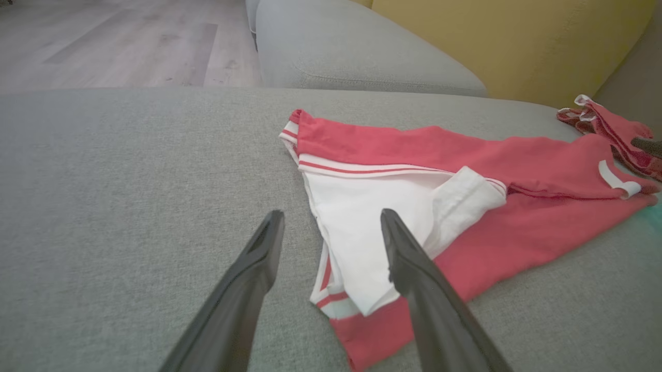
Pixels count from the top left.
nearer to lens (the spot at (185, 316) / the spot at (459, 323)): the spot at (459, 323)
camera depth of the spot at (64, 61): 1.106 m
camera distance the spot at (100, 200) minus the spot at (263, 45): -0.722 m
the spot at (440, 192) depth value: 0.169 m
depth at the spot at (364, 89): 0.553 m
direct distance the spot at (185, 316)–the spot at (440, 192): 0.169 m
